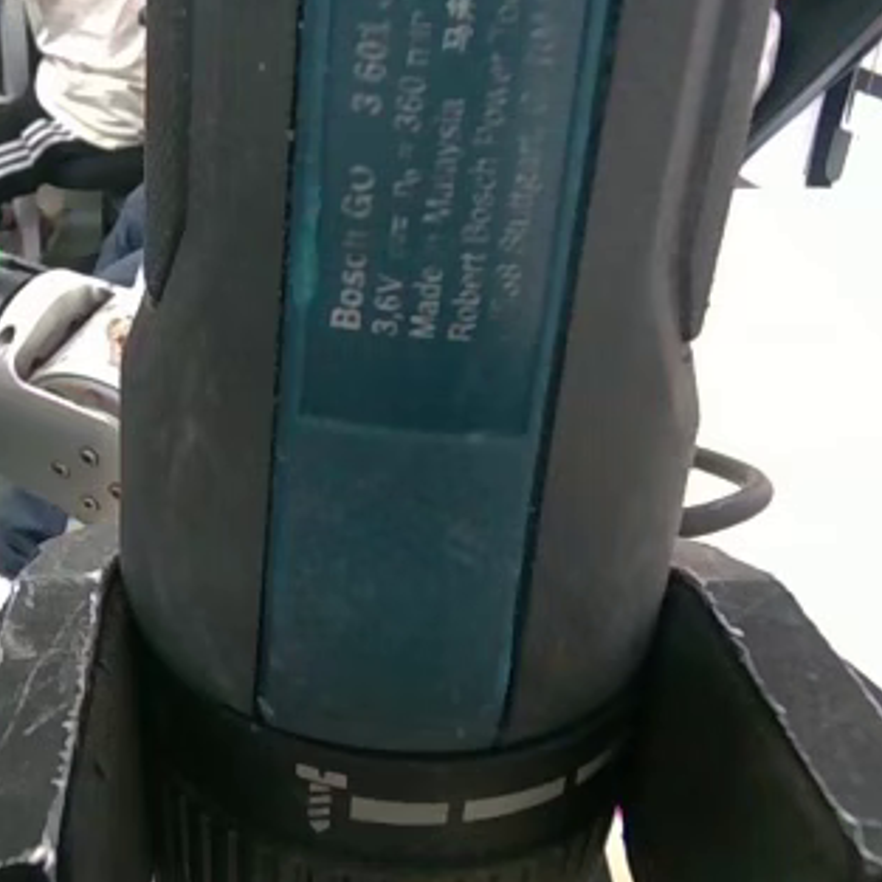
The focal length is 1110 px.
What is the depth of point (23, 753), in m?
0.06
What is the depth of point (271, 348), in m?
0.06
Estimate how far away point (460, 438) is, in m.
0.06
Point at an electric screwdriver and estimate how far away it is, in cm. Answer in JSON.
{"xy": [455, 23], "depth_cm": 5.6}
